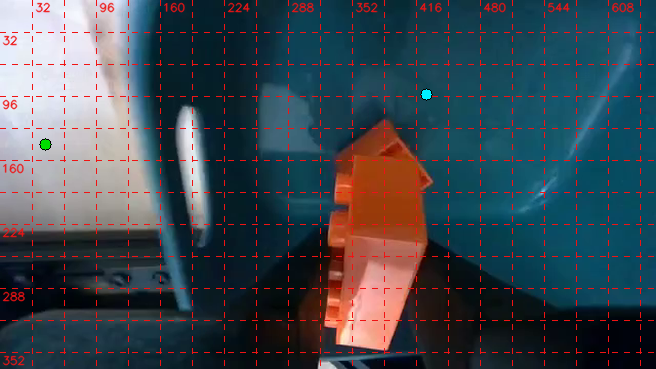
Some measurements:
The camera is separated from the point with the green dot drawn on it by 0.15 m.
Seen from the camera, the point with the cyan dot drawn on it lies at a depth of 0.16 m.
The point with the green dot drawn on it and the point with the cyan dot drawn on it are 0.18 m apart.
